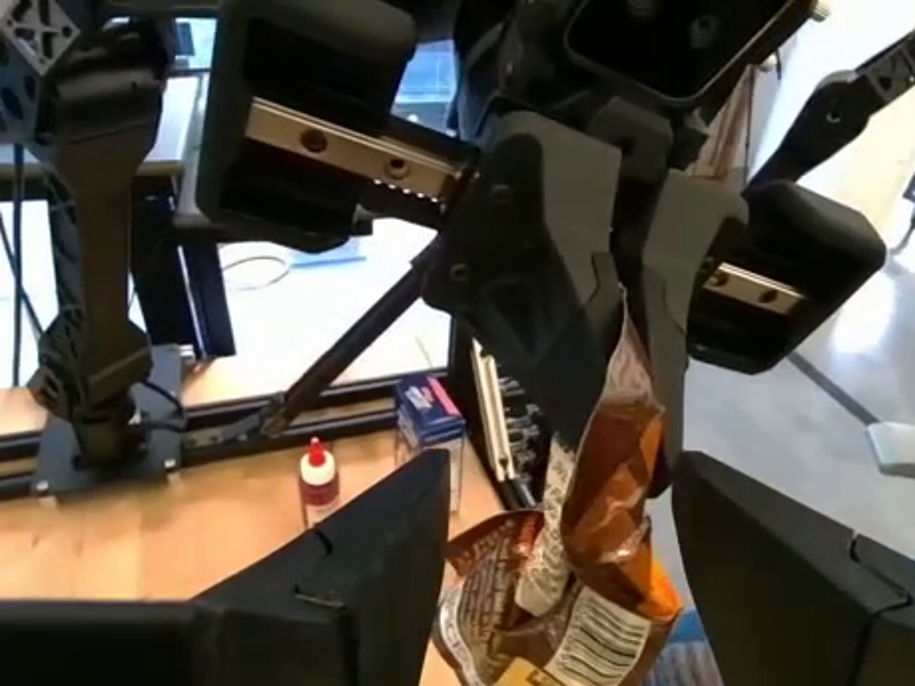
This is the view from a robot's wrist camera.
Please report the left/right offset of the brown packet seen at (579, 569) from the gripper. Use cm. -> That's 0.4 cm right.
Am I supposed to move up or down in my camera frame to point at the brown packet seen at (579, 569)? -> Nudge it down.
